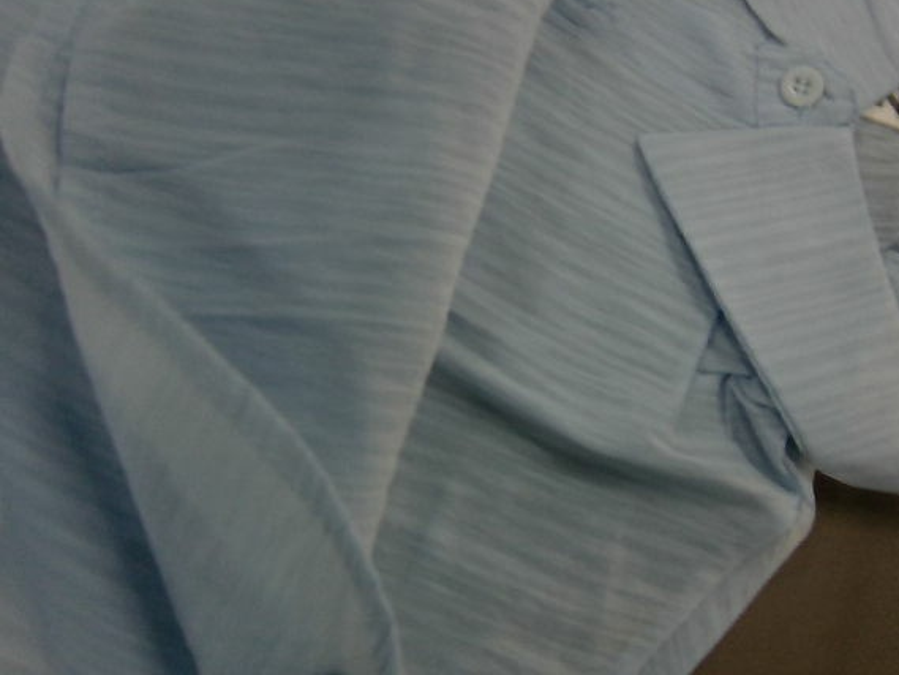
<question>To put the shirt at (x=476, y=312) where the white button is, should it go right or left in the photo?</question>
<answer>Right.</answer>
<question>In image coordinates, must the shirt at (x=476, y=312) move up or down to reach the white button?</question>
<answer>Up.</answer>
